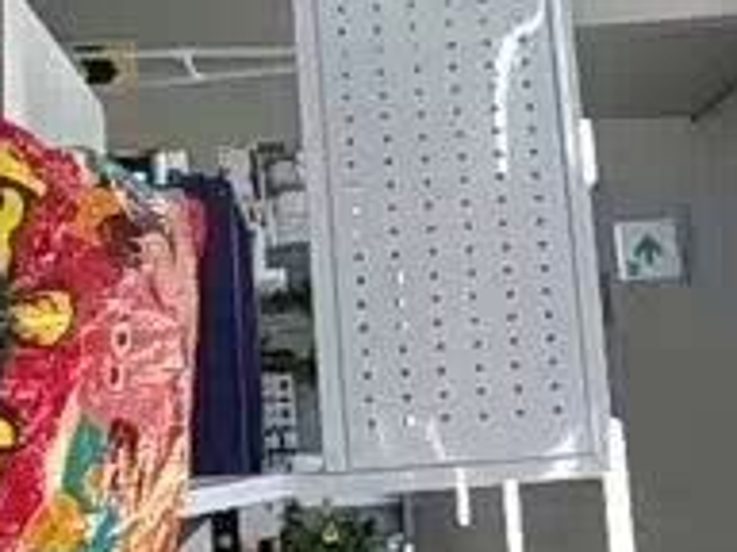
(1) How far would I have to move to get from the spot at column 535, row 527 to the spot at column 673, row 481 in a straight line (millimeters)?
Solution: My estimate is 2277 millimeters.
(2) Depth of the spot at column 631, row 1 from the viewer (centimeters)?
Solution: About 239.8 centimeters.
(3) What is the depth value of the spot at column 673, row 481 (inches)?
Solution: Its depth is about 138.7 inches.
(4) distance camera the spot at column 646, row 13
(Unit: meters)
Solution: It's roughly 2.395 meters from the lens.
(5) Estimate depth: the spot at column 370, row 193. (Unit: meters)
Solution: Around 0.580 meters.
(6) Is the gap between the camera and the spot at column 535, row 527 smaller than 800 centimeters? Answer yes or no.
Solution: Yes
